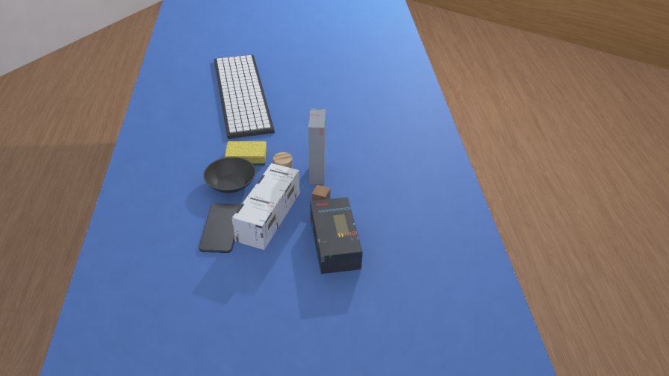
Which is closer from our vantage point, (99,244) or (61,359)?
(61,359)

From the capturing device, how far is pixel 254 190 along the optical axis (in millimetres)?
1348

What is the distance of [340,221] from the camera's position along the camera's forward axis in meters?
1.30

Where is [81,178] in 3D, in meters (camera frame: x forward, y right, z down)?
(2.716, -1.161, -0.043)

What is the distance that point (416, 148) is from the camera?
1.60m

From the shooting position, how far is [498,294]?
1.23 metres

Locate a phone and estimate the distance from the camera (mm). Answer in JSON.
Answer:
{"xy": [219, 229], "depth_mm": 1347}

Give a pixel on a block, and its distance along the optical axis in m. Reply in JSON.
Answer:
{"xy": [320, 193], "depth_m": 1.404}

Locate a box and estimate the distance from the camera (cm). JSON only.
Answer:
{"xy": [335, 236], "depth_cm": 126.8}

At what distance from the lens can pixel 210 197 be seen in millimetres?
1440

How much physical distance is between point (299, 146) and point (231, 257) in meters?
0.42

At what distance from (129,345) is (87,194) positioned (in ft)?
5.55

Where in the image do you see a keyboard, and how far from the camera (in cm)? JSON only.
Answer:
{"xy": [243, 97], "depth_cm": 175.3}

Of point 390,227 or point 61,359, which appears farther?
point 390,227

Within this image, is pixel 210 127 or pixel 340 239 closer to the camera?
pixel 340 239

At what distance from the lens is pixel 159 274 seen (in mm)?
1256

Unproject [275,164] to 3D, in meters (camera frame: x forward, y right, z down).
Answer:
(1.420, -0.142, -0.056)

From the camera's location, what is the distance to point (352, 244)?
4.103 feet

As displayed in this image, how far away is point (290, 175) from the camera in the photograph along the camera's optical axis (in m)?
1.39

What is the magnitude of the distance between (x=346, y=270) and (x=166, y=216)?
449mm

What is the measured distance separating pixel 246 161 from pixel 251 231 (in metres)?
0.27
